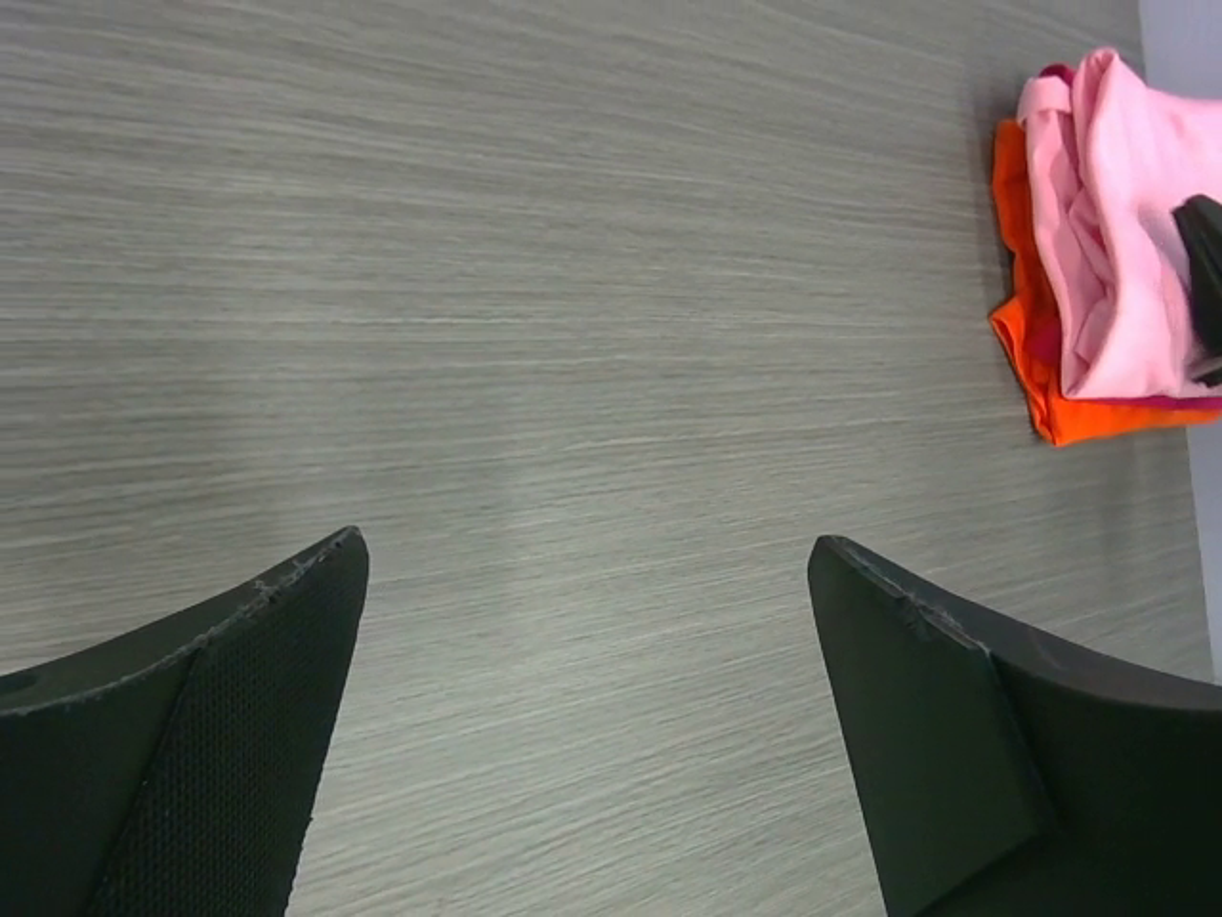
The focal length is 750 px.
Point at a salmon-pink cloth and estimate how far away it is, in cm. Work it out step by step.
Pixel: (1121, 151)
Opposite edges: (1119, 58), (1119, 398)
Apparent size = 398 - 58 = 340 px
Real size ~ 18.9 cm
Depth = focal length * real size / apparent size = 750 * 18.9 / 340 = 41.7 cm
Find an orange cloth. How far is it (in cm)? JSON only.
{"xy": [1066, 421], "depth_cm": 45.4}
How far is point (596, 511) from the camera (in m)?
0.311
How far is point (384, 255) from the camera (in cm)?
27.7
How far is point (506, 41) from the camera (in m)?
0.307
